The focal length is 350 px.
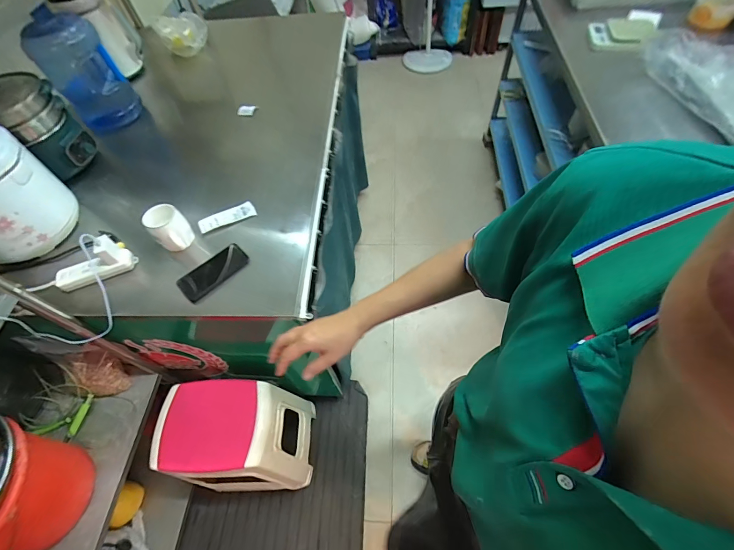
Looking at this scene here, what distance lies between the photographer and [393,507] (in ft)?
4.086

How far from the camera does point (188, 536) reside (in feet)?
4.011

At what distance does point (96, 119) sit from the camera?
1.290 metres

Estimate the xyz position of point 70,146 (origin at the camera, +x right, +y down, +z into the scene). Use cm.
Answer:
(-91.8, -39.8, 107.0)

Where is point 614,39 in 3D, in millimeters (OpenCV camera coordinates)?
(827, -789, 1156)

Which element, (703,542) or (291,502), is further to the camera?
(291,502)

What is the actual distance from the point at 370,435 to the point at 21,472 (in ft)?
3.309

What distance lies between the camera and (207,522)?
4.084ft

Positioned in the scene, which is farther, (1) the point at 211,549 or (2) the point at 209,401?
(1) the point at 211,549

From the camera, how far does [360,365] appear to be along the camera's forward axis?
4.885 ft

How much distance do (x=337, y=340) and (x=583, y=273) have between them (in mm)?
349

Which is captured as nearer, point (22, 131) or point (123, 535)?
point (22, 131)

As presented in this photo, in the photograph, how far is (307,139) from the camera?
1.192 metres

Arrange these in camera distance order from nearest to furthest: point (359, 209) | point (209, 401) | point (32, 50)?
point (209, 401)
point (32, 50)
point (359, 209)

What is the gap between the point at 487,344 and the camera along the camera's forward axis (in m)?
1.529

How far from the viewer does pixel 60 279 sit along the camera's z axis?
83.5 centimetres

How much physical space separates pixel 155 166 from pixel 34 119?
47.9cm

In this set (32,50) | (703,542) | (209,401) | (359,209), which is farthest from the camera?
(359,209)

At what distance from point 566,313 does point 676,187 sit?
0.322ft

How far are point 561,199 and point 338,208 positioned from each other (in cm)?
116.4

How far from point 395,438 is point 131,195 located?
4.546 feet

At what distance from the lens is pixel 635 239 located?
207 mm

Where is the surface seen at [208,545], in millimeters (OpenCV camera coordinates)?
(-560, 953, 1220)
